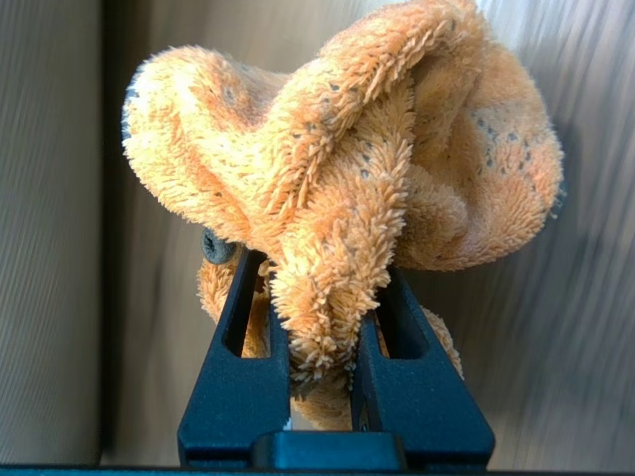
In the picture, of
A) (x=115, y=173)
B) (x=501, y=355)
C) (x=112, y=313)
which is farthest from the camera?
(x=112, y=313)

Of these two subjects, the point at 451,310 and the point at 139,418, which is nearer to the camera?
the point at 451,310

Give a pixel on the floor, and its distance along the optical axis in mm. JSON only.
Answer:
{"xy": [617, 297], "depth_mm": 147}

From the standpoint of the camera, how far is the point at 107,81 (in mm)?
241

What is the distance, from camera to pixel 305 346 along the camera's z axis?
0.084 m

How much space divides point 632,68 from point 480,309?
0.091 m

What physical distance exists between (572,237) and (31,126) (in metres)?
0.237

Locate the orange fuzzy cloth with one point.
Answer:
(342, 150)

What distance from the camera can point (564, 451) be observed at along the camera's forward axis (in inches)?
6.65

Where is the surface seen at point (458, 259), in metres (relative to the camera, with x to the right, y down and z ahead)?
(0.034, 0.005, 0.108)

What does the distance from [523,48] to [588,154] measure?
1.53 inches

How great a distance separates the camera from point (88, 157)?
0.778ft

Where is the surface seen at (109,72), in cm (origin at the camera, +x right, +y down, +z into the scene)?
(-12.1, -9.6, 24.0)

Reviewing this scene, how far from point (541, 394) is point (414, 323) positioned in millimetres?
109

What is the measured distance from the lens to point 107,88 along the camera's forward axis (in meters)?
0.242

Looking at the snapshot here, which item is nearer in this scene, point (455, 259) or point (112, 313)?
point (455, 259)

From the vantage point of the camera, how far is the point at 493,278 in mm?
168

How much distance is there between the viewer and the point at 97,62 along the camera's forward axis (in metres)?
0.221

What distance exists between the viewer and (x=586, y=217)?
5.73 inches
